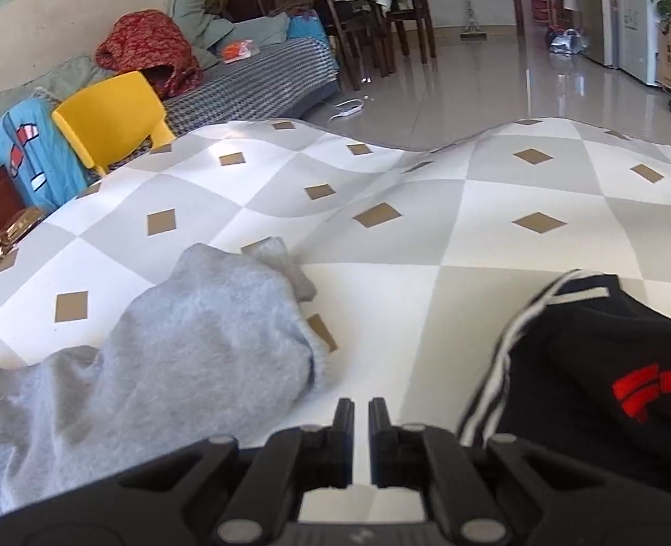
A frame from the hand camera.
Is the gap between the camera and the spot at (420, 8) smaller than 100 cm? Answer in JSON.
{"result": false}
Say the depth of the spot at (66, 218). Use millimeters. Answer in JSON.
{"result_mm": 529}
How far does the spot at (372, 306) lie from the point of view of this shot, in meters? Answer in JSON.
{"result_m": 0.314}
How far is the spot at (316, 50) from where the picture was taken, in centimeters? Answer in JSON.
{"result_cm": 182.3}
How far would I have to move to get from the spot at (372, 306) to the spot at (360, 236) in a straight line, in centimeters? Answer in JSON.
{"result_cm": 10.7}
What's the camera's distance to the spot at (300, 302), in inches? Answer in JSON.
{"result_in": 11.9}
